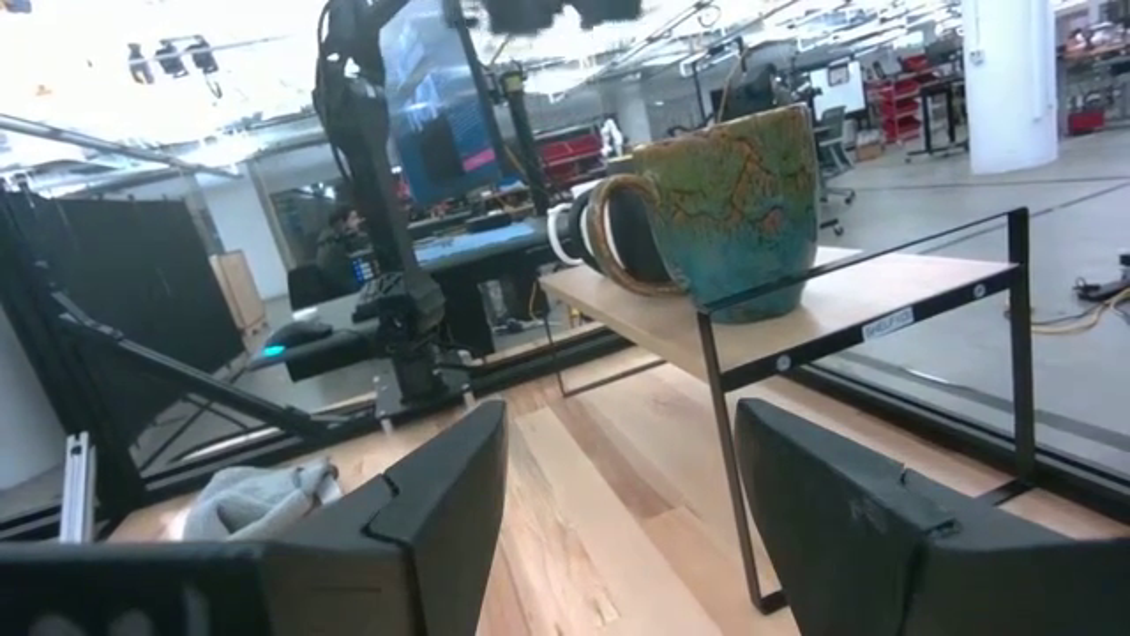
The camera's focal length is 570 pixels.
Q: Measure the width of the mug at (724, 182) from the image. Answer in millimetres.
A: 90 millimetres
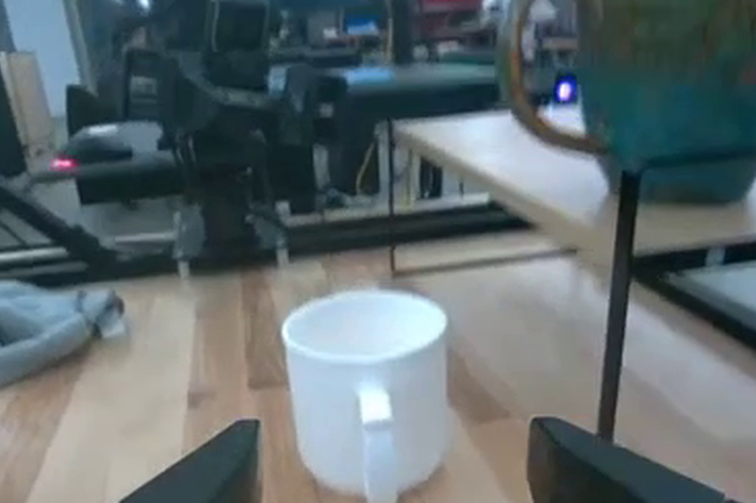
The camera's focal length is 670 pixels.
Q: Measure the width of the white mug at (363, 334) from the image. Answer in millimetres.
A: 79 millimetres
